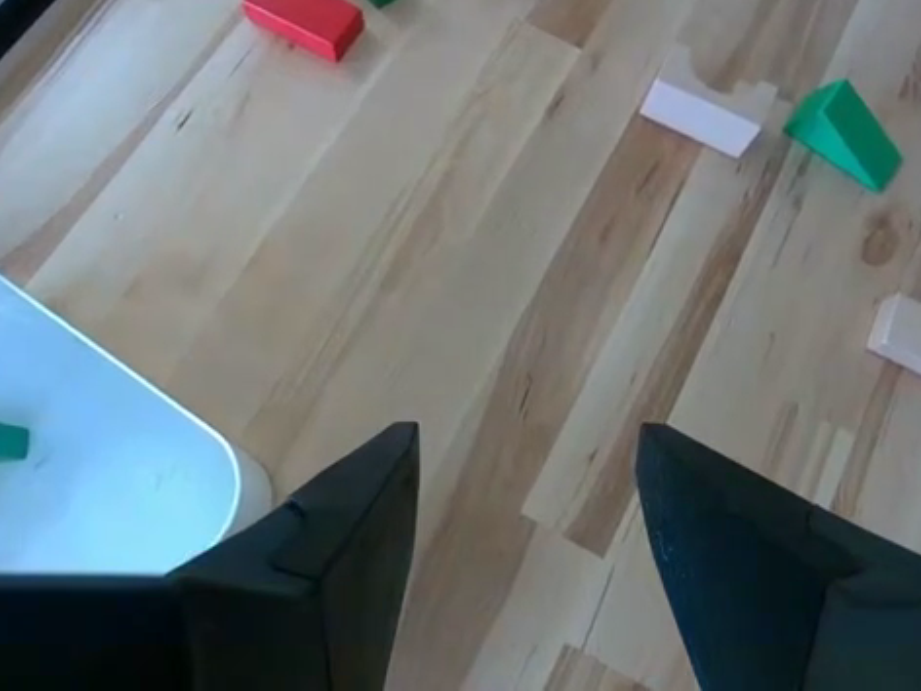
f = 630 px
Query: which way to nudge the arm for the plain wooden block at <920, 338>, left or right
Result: Right
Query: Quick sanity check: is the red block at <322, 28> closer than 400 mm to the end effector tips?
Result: Yes
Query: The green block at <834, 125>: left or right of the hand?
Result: Right
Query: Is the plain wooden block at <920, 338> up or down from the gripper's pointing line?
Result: Down
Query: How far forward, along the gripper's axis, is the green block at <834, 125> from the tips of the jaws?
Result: About 264 mm
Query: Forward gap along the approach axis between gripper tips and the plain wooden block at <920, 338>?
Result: About 201 mm
